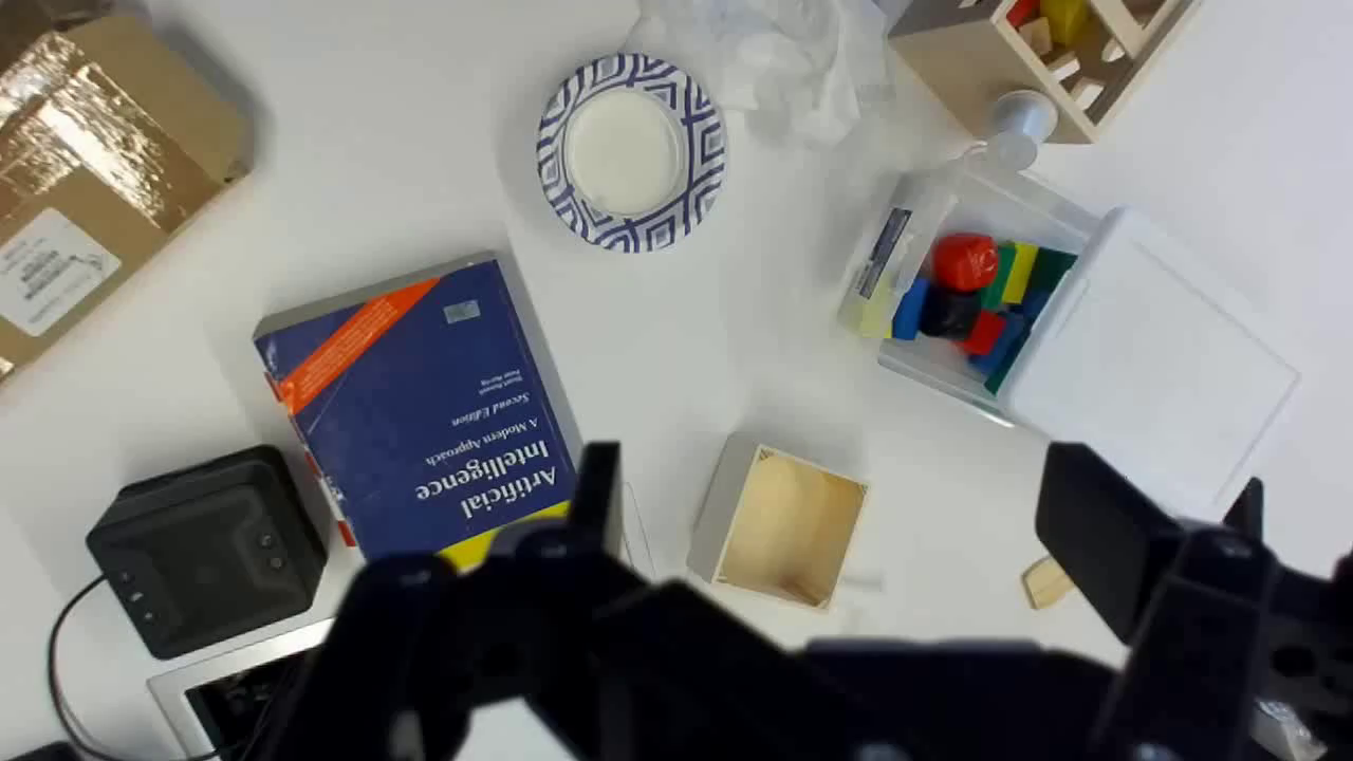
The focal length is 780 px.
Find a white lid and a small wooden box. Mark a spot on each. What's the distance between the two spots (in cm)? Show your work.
White lid: at (1152, 359), depth ≈ 71.5 cm
Small wooden box: at (789, 523), depth ≈ 79.6 cm
Difference across the image ≈ 36.4 cm
Depth difference = 79.6 - 71.5 = 8.1 cm
Total distance = √(difference across the image² + depth difference²) = √(36.4² + 8.1²) = 37.3 cm
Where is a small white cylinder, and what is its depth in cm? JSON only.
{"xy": [1023, 115], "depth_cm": 58.1}
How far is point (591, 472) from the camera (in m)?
0.142
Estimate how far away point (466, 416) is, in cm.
62.1
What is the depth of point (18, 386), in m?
0.570
